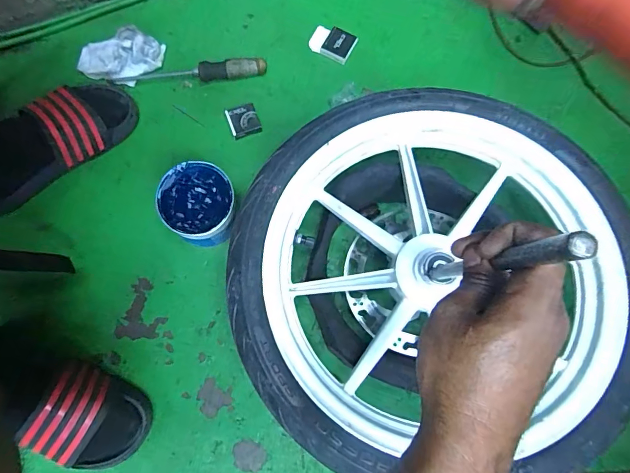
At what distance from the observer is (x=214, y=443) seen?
0.53 m

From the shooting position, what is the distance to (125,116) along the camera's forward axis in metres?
0.59

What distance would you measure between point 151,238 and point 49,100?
252 millimetres

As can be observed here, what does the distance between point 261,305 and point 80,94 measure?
1.459ft

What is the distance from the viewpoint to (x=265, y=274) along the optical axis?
0.43 metres

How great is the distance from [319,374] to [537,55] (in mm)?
636

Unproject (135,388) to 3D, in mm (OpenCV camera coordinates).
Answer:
(-251, 210, 523)

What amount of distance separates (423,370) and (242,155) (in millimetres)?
469

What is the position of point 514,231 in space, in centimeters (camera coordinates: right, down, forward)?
(12.1, -0.3, 24.9)

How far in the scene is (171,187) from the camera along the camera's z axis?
527 millimetres

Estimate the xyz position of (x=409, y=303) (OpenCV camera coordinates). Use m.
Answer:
(0.105, 0.075, 0.450)

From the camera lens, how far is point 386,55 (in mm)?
672

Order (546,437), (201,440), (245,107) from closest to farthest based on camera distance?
(546,437)
(201,440)
(245,107)

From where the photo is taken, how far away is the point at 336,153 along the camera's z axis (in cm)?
47.6

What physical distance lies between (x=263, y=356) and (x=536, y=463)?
280 millimetres

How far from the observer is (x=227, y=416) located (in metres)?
0.54

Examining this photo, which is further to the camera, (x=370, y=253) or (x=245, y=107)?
(x=245, y=107)

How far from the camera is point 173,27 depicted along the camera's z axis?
25.83 inches

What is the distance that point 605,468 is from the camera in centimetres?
55.3

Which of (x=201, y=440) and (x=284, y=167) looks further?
(x=201, y=440)

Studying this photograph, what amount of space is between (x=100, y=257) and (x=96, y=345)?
12.7cm

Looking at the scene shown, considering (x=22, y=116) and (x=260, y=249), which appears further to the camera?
(x=22, y=116)

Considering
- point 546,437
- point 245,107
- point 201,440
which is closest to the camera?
point 546,437
